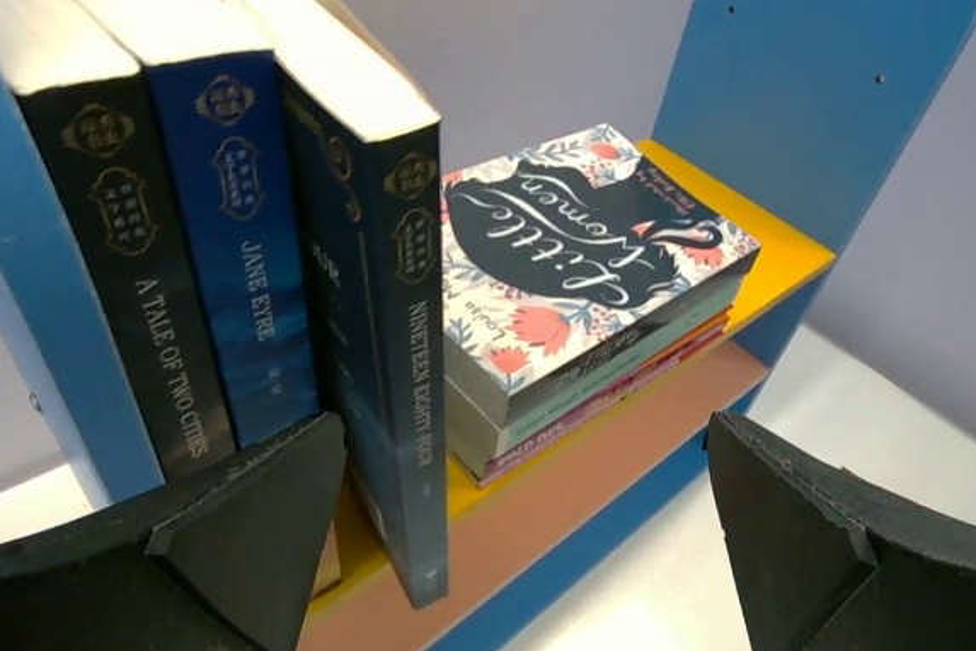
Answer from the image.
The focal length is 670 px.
[INFO] the book at (x=201, y=51) left or right of hand: Left
[INFO] fingers to the book at (x=201, y=51) forward along the gripper's pointing direction: 35 millimetres
